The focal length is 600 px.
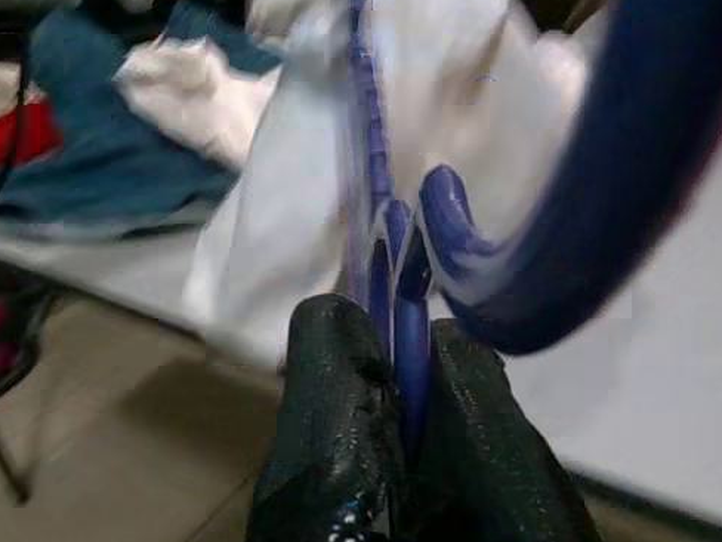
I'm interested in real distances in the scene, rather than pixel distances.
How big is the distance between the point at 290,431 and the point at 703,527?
0.210 meters

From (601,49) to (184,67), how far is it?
21.86 inches

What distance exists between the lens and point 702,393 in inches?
10.35

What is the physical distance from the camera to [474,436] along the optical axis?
0.209 ft

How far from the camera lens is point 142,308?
362mm

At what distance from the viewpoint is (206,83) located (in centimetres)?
54.9

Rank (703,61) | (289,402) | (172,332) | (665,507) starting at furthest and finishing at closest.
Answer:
(172,332)
(665,507)
(289,402)
(703,61)

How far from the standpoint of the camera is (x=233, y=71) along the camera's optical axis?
2.034 feet

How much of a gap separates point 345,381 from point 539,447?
0.022 meters

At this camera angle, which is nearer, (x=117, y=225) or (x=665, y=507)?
(x=665, y=507)

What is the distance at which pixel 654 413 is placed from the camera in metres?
0.255

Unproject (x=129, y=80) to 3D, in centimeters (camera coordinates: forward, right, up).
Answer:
(54.2, -21.2, 17.3)

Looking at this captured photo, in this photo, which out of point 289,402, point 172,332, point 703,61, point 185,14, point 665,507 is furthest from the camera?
point 185,14

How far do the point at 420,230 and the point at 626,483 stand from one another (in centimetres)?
20.2

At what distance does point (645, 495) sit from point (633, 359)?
0.078 meters

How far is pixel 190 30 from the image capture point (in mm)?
638

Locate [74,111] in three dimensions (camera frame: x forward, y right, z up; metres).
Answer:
(0.544, -0.264, 0.146)

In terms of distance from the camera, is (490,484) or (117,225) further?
(117,225)

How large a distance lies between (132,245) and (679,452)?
36.8 cm

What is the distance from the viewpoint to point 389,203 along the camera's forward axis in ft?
0.339

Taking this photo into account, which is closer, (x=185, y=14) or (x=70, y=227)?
(x=70, y=227)

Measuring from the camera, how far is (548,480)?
61 millimetres

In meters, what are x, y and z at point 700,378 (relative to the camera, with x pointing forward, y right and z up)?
(0.271, 0.153, -0.049)
